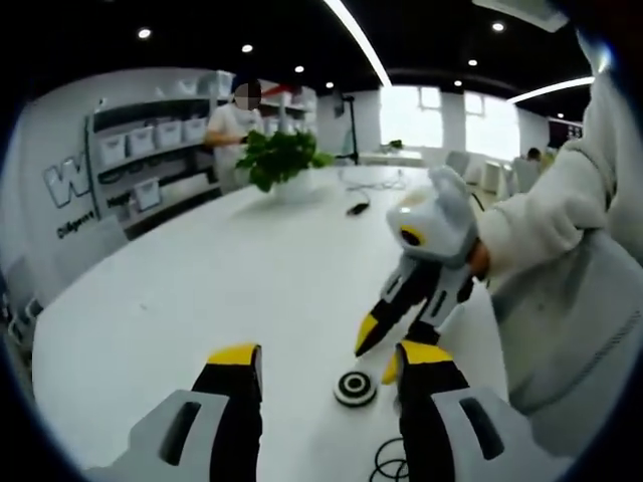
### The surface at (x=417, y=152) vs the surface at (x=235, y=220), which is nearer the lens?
The surface at (x=235, y=220)

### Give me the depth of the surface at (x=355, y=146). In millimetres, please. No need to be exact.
About 1989 mm

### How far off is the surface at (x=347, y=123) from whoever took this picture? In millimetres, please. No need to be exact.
About 4629 mm

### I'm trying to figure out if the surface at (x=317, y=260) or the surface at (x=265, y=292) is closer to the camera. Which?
The surface at (x=265, y=292)

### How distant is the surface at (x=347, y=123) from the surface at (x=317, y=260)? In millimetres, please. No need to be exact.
About 5232 mm

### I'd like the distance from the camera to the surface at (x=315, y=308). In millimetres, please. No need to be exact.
About 301 mm

